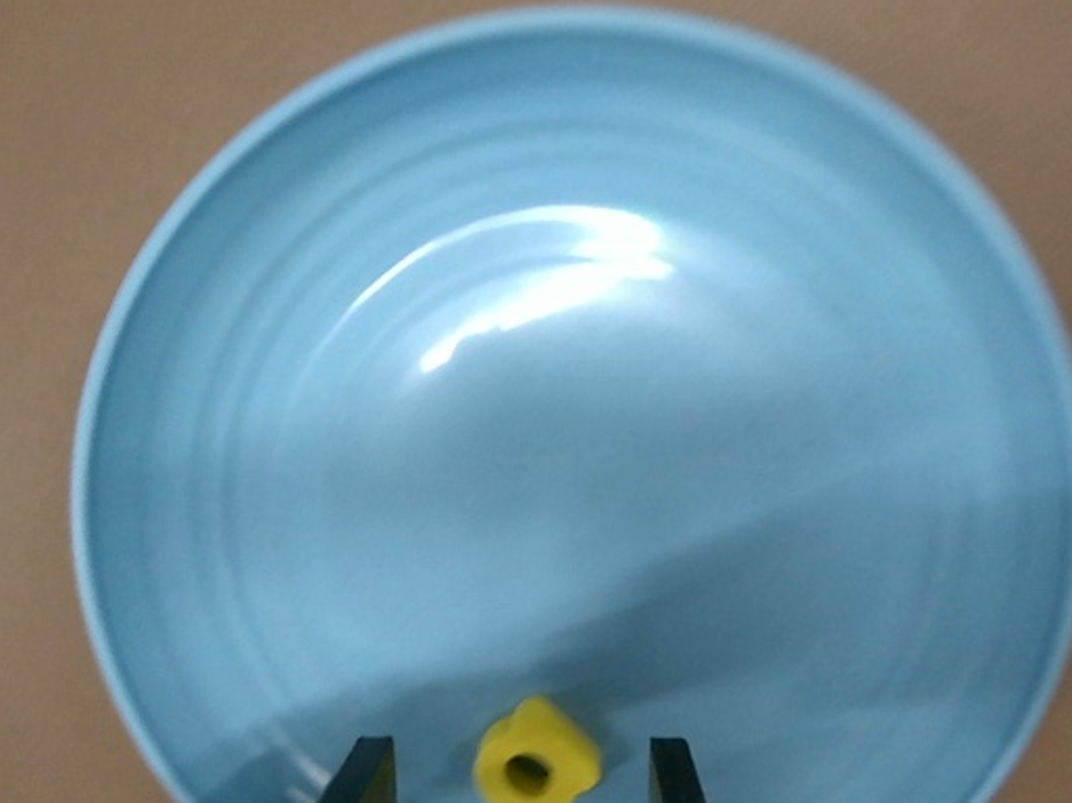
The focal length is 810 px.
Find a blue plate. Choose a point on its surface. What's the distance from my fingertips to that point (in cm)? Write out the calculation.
Where the fingertips would meet: pixel (519, 777), depth ~ 16.4 cm
Blue plate: pixel (579, 358), depth ~ 17.0 cm
Forward = object depth - fingertip depth = 17.0 - 16.4 = 0.6 cm
Right of the fingertips ~ 1.2 cm
Down from the fingertips ~ -8.6 cm
Straight-line distance = sqrt(forward**2 + right**2 + down**2) = sqrt(0.6**2 + 1.2**2 + (-8.6)**2) = 8.7 cm
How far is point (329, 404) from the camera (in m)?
0.171
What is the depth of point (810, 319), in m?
0.167
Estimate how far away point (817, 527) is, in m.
0.175
